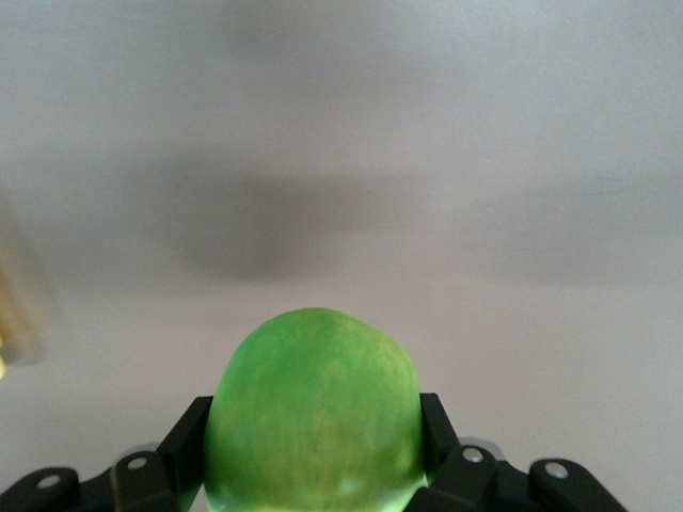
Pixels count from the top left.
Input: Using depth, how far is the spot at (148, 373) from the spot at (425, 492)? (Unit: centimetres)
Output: 40.5
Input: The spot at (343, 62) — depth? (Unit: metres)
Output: 0.250
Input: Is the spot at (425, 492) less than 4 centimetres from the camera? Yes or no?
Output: No
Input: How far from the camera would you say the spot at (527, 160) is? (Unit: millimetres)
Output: 275
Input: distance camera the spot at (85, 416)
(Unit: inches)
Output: 18.6
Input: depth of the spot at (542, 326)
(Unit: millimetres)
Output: 354
